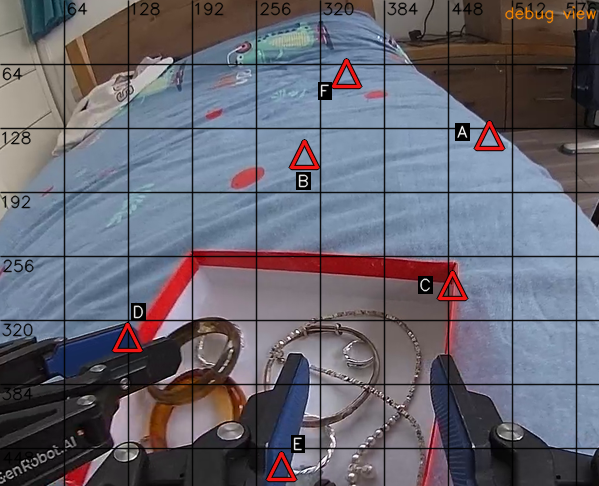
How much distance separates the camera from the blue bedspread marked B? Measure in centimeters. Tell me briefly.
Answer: It's about 44.1 cm away.
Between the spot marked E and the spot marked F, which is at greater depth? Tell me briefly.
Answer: It would be the spot marked F.
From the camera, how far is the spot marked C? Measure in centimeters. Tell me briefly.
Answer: That's 18.7 cm.
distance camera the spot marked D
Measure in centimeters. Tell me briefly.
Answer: Its depth is about 18.0 cm.
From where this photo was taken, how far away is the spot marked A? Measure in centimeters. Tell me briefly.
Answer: That's 40.4 cm.
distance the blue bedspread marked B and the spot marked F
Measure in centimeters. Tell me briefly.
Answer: approx 43.4 cm
